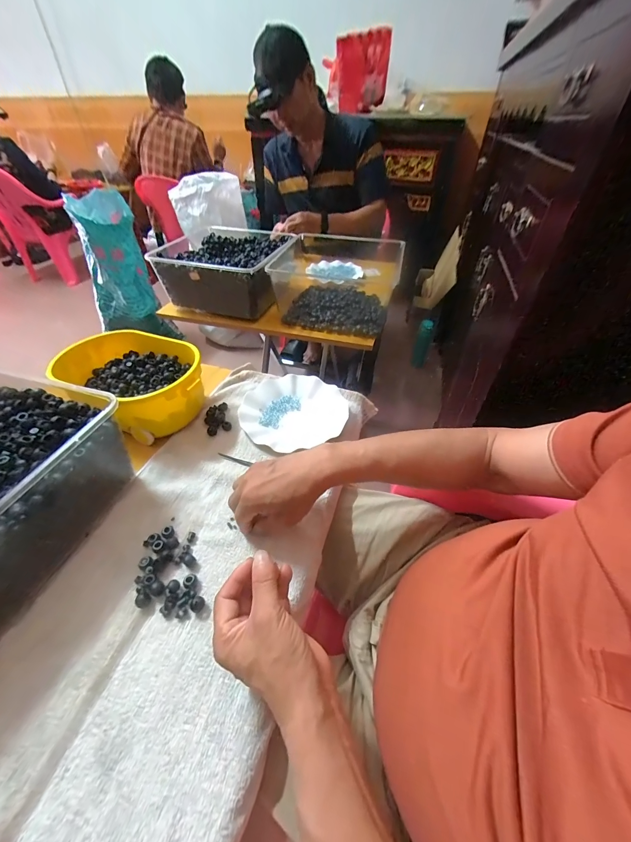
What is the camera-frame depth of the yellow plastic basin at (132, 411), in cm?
55.0
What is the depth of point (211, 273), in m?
0.831
